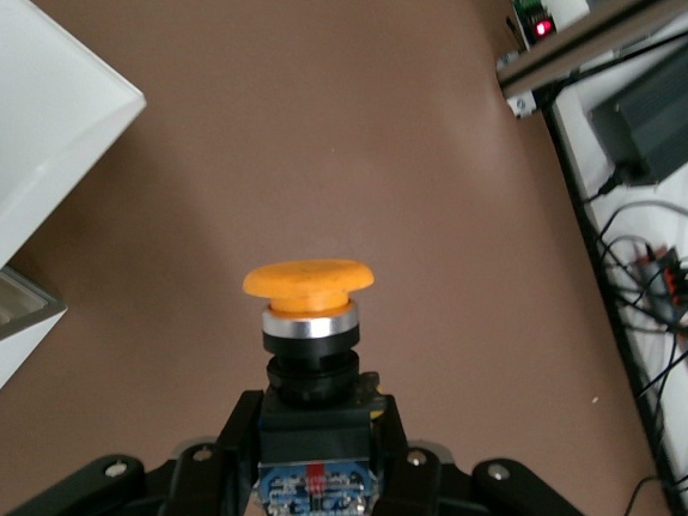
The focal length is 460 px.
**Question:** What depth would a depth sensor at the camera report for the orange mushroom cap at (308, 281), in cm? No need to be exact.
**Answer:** about 13 centimeters

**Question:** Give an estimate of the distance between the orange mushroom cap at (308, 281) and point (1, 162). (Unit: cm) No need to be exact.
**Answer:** about 28 centimeters

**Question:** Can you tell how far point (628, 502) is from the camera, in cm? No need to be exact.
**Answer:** about 65 centimeters

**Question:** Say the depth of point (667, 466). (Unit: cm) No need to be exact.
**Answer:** about 66 centimeters

